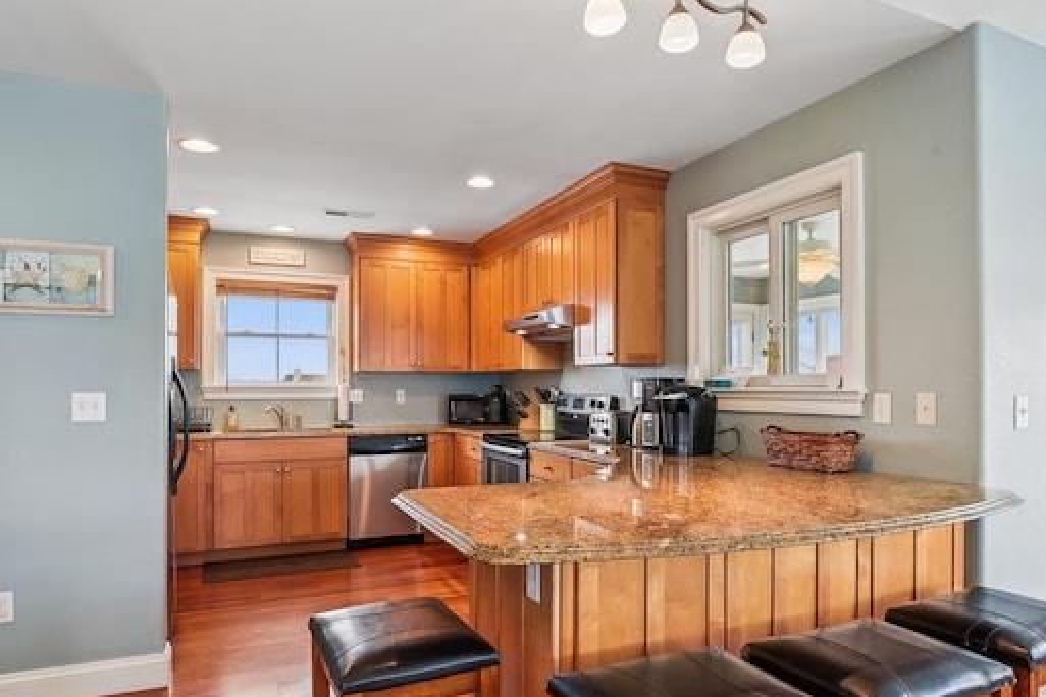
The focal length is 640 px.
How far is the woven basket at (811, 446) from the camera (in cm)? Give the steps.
Edge pixels: (762, 446), (858, 453)
Actual size: about 37.1 cm
Apparent size = sqrt((858 - 762)^2 + (453 - 446)^2) = 96 px
Distance = focal length * actual size / apparent size = 640 * 37.1 / 96 = 247.3 cm
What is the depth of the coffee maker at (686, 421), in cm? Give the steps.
Edge pixels: (687, 386), (687, 456)
Actual size: about 34.0 cm
Apparent size = 456 - 386 = 70 px
Distance = focal length * actual size / apparent size = 640 * 34.0 / 70 = 310.9 cm
